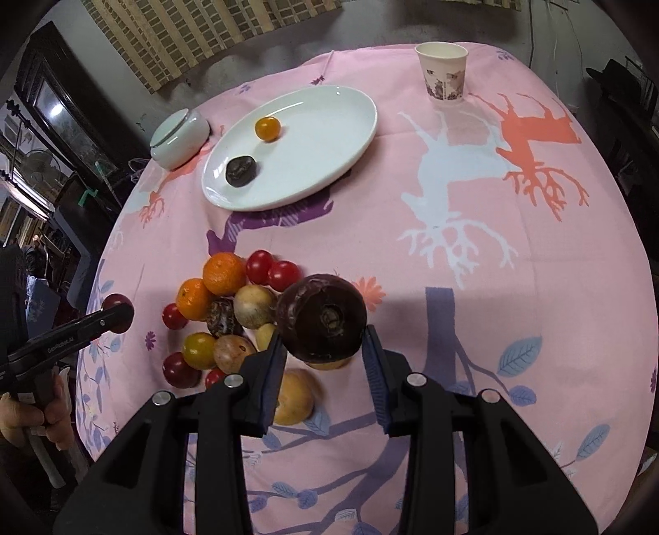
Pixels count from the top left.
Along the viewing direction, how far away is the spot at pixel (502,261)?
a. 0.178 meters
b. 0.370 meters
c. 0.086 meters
a
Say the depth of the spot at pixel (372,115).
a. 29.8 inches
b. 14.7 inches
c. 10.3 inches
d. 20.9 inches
c
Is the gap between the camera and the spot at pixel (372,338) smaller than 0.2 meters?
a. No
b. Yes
b
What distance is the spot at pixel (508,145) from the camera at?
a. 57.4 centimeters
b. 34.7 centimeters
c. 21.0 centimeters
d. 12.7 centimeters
c
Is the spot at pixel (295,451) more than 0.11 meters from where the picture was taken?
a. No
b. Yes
b
